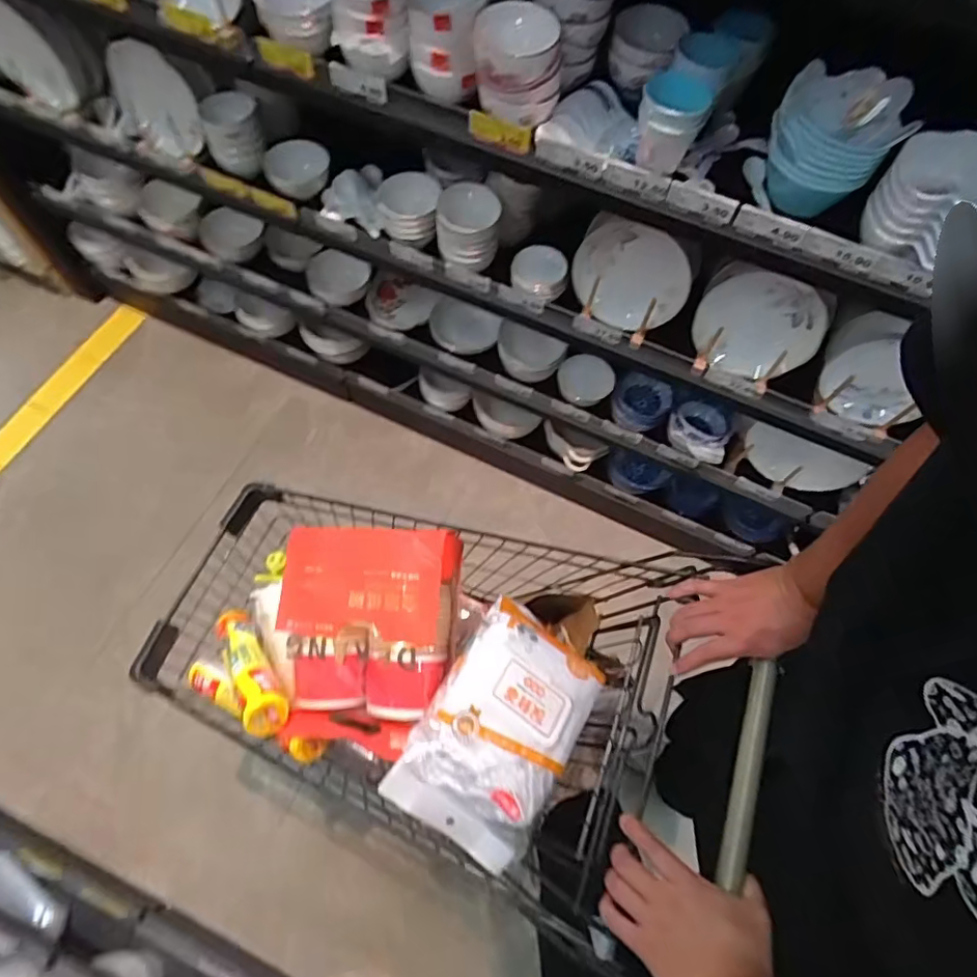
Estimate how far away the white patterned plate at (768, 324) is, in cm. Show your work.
Edges: (691, 325), (829, 324)
Actual size ≈ 24.1 cm
Size in the image = √((829 − 691)² + (325 − 324)²) = 138 px
Focal length ≈ 590 px
Depth = focal length × actual size / size in the image = 590 × 24.1 / 138 = 103.0 cm
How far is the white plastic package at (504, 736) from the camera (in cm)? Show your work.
Edges: (564, 641), (441, 834)
Actual size ≈ 27.4 cm
Size in the image = √((564 − 441)² + (834 − 641)²) = 229 px
Depth = focal length × actual size / size in the image = 590 × 27.4 / 229 = 70.6 cm
